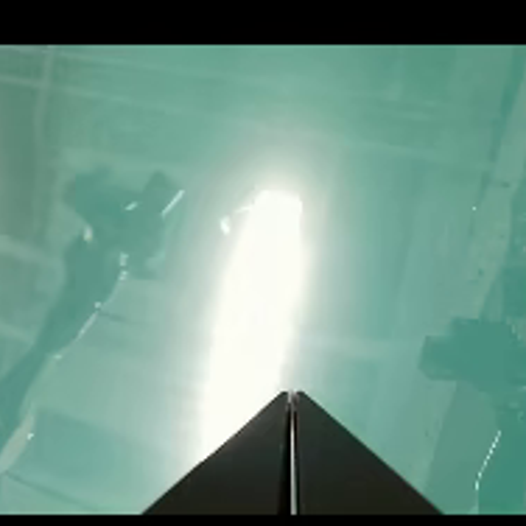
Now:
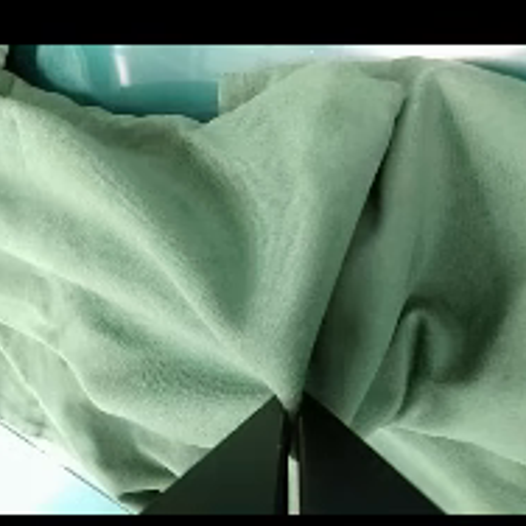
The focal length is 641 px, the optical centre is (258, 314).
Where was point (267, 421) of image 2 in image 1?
on the gripper
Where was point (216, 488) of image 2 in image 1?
on the gripper
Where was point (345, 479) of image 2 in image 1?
on the gripper
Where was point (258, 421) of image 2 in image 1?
on the gripper
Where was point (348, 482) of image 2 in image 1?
on the gripper
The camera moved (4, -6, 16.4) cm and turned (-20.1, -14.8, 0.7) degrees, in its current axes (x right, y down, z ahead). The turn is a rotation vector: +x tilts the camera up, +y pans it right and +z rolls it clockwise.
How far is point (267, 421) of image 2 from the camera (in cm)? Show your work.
Match in image 1: it moves with the camera, so can't triangulate
Depth by eye ≈ 14.5 cm
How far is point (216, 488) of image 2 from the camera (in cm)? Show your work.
Match in image 1: it moves with the camera, so can't triangulate
Depth by eye ≈ 11.1 cm
